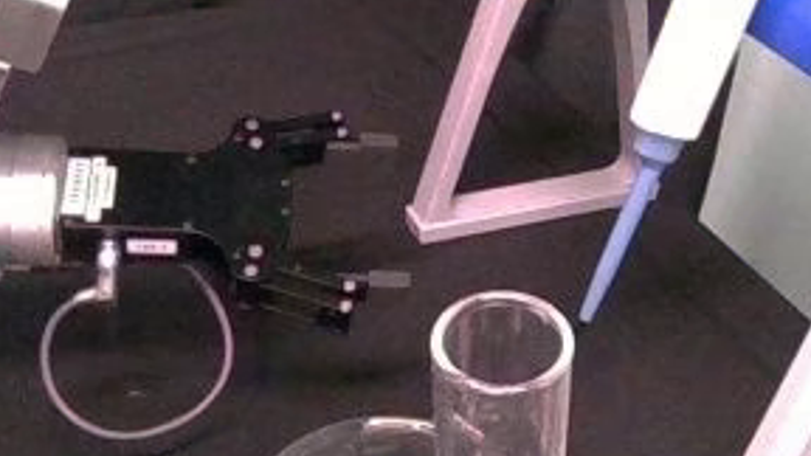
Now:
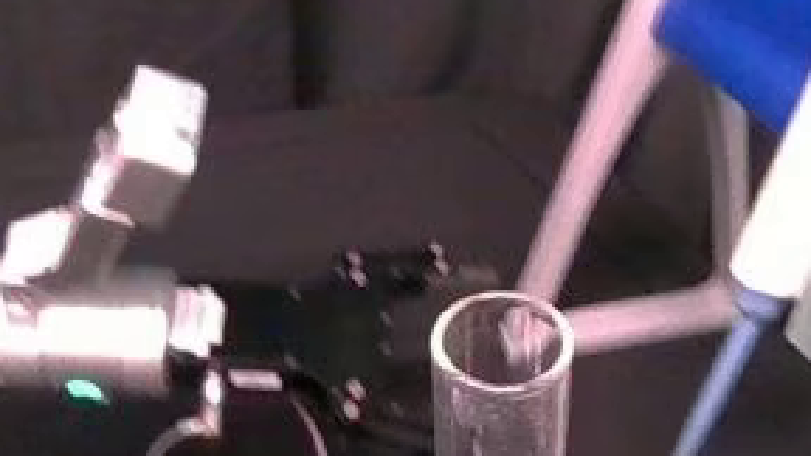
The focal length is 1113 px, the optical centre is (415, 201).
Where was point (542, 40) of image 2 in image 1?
out of view
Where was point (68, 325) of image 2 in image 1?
out of view
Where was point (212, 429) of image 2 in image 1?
[107, 294]
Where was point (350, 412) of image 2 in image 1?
[251, 274]
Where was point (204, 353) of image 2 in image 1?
[96, 219]
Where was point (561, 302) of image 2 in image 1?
[468, 186]
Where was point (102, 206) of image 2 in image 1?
out of view
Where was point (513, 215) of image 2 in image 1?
[419, 105]
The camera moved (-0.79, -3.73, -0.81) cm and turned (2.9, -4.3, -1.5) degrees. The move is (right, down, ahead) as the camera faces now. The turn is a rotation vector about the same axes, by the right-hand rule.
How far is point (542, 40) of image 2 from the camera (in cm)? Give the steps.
Match in image 1: out of view, so can't triangulate
Depth ≈ 94.6 cm
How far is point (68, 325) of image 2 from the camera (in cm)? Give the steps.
Match in image 1: out of view, so can't triangulate
Depth ≈ 46.2 cm
